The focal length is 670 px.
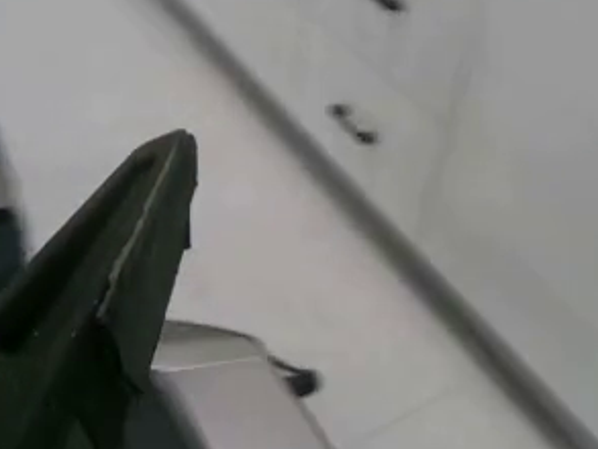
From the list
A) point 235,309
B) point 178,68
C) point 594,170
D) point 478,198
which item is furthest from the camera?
point 178,68

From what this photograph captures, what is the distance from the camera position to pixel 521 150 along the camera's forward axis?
0.75m

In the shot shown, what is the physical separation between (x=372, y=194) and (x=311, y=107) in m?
0.21

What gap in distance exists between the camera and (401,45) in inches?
35.12

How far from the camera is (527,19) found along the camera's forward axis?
67.8 cm

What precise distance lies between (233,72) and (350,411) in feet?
2.94

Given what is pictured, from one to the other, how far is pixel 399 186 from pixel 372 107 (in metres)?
0.13

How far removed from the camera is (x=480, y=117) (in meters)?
0.79

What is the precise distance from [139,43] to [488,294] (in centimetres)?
109.3

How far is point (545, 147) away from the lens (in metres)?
0.71

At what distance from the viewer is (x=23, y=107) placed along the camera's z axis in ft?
4.61

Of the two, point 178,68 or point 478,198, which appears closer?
point 478,198

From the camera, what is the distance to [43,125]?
1.36 meters

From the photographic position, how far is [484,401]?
0.93m

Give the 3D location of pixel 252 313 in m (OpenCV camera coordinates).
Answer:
(-0.065, 0.131, 1.036)

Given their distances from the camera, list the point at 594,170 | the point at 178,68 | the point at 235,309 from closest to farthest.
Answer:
the point at 594,170 → the point at 235,309 → the point at 178,68

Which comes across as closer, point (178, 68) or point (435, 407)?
point (435, 407)

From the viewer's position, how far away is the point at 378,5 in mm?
913

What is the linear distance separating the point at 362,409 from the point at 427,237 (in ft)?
0.85

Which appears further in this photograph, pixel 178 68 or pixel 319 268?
pixel 178 68

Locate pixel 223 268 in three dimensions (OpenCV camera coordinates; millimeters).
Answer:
(-115, 67, 1102)

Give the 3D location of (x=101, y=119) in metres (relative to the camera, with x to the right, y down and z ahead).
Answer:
(-0.389, -0.214, 1.388)

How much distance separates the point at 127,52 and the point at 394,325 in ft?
3.12
